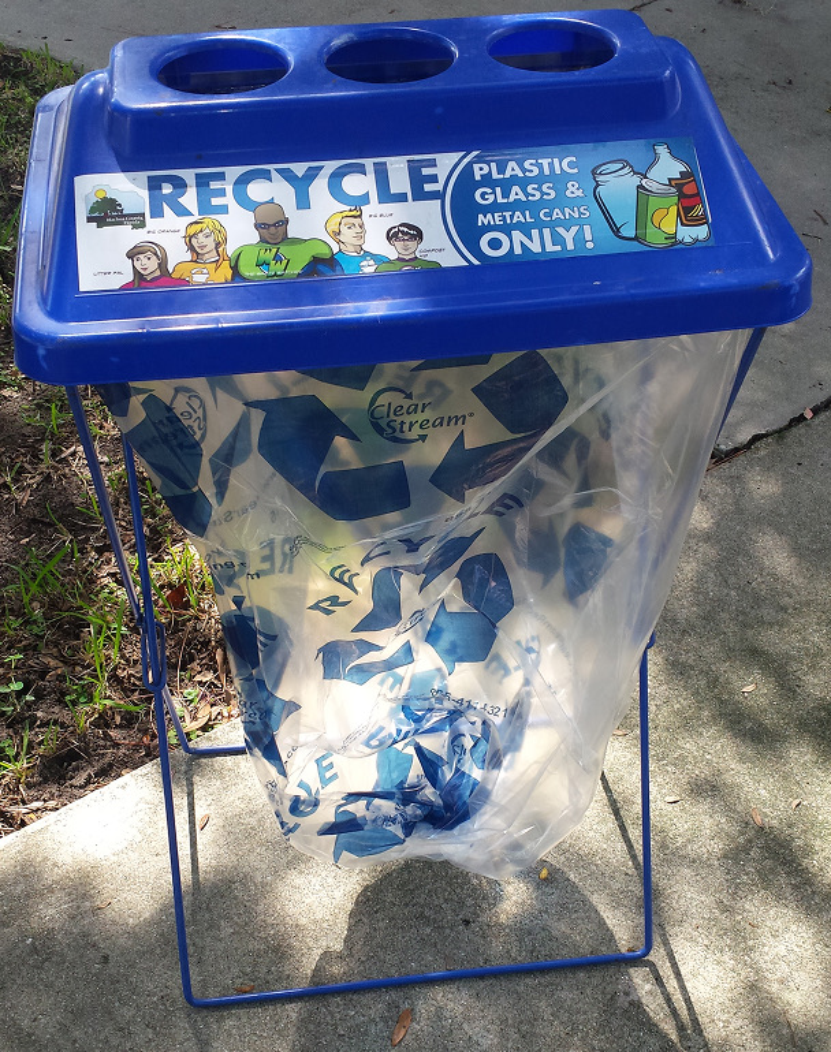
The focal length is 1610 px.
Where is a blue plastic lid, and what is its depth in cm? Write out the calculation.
Pixel: (386, 202)
Edges: (25, 219), (763, 186)
Apparent span = √((763 − 25)² + (219 − 186)²) = 739 px
Actual span ≈ 57.6 cm
Depth = focal length × actual span ÷ apparent span = 1610 × 57.6 ÷ 739 = 125.5 cm
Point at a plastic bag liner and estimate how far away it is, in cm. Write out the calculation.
Pixel: (439, 578)
Edges: (264, 786), (723, 332)
Apparent span = √((723 − 264)² + (786 − 332)²) = 646 px
Actual span ≈ 58.6 cm
Depth = focal length × actual span ÷ apparent span = 1610 × 58.6 ÷ 646 = 146.0 cm
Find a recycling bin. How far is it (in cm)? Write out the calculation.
Pixel: (410, 380)
Edges: (349, 32), (499, 872)
Apparent span = √((499 − 349)² + (872 − 32)²) = 853 px
Actual span ≈ 71.2 cm
Depth = focal length × actual span ÷ apparent span = 1610 × 71.2 ÷ 853 = 134.4 cm
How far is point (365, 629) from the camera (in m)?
1.51
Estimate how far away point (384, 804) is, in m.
1.60
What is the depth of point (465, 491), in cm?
142.2
